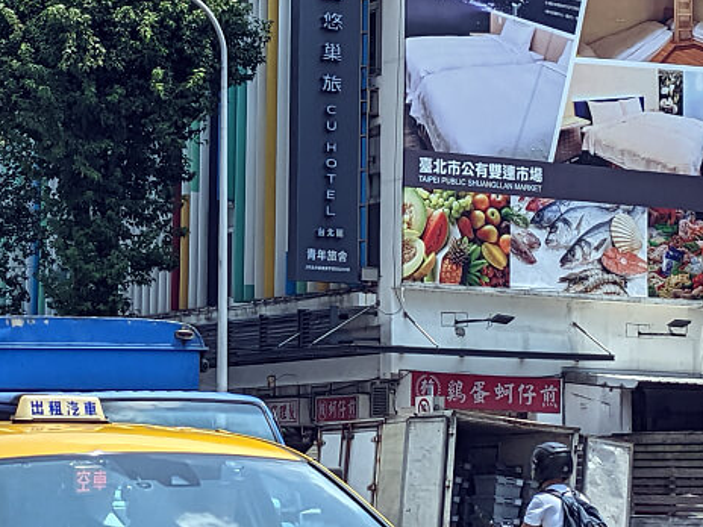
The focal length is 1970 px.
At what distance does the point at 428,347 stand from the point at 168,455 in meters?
30.4

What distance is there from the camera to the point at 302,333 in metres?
38.4

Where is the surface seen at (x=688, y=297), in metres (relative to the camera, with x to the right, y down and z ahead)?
(6.63, 0.67, 39.10)

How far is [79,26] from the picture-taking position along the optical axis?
106 feet

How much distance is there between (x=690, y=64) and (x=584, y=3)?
105 inches

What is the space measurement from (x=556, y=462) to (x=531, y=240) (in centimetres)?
2720

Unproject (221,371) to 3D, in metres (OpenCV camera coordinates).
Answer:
(-2.09, 1.74, 31.67)

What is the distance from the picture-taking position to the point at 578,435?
2489cm

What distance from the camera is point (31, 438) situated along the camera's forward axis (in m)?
6.29

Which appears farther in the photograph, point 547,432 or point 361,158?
point 361,158

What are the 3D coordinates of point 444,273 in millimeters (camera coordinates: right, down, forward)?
(1715, 180, 36422)

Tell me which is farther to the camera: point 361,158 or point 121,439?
point 361,158

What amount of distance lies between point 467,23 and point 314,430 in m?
10.4

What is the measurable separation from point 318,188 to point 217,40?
3.49 metres

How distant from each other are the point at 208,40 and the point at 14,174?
4.41 m

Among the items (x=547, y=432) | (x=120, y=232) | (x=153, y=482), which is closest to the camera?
(x=153, y=482)

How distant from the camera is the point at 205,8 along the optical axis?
31483 millimetres

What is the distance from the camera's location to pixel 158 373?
1843cm

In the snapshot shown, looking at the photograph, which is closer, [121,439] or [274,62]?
[121,439]

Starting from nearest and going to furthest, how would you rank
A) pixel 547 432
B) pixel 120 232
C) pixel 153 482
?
1. pixel 153 482
2. pixel 547 432
3. pixel 120 232

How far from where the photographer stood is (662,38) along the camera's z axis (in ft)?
127

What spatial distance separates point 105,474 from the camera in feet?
20.0

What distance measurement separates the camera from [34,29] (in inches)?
1276
